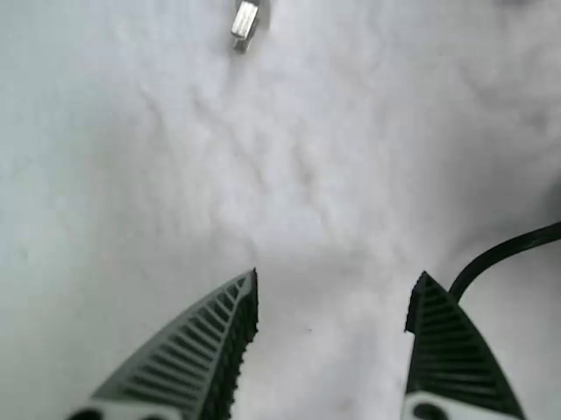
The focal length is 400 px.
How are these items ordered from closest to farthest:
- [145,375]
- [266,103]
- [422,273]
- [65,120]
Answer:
1. [145,375]
2. [422,273]
3. [266,103]
4. [65,120]

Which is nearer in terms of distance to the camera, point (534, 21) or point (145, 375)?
point (145, 375)

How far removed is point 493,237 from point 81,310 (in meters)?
0.154

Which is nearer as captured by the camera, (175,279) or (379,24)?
(379,24)

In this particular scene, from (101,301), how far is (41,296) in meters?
0.029

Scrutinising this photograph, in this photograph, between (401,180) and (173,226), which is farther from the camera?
(173,226)

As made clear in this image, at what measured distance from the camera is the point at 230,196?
0.476 feet

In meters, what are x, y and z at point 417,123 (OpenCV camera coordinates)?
(0.047, -0.026, 0.129)

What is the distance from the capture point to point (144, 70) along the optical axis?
153mm

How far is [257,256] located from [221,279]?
0.054ft

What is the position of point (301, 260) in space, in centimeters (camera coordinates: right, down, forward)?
(1.0, 1.9, 13.9)

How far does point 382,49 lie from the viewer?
5.15 inches

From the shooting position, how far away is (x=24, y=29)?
0.542 feet

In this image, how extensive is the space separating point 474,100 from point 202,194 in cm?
9.6

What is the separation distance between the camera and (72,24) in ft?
0.524

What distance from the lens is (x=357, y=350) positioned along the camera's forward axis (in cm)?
13.5

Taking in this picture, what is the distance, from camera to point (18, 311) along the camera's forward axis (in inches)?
6.66

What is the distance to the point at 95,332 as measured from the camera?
0.160 meters

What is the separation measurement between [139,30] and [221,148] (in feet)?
0.185

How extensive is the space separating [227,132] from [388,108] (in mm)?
56

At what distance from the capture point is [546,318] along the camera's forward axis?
122 mm

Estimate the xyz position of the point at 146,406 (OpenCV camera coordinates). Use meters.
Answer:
(-0.024, 0.038, 0.075)

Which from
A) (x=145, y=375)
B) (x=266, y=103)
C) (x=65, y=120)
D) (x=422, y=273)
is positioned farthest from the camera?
(x=65, y=120)
